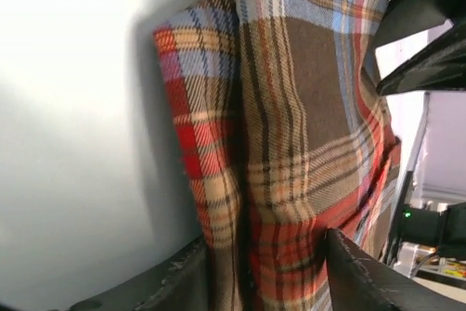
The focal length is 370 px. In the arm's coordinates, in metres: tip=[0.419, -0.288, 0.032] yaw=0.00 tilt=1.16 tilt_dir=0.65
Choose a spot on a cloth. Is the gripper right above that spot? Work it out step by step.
Cloth: at (291, 146)
Spot straight below the gripper: (265, 232)
Gap right in the image ≈ -0.008 m, after correcting for the viewing angle (in raw pixels, the point is right of the landing spot)
Gap up in the image ≈ 0.038 m
Image right, in the arm's axes = (cos(yaw), sin(yaw)) = (cos(0.00), sin(0.00)) = (1.000, 0.000)
Image up, in the arm's axes = (-sin(yaw), cos(yaw)) = (0.000, 1.000)
Move = gap right × image right + gap up × image up = -0.008 × (1.000, 0.000) + 0.038 × (0.000, 1.000) = (-0.008, 0.038) m
New position = tip + move = (0.419, -0.288) + (-0.008, 0.038) = (0.411, -0.250) m
Distance to move = √((-0.008)² + 0.038²) = 0.039 m
Lined up (within 0.02 m)? 0.039 ≥ 0.02, so no
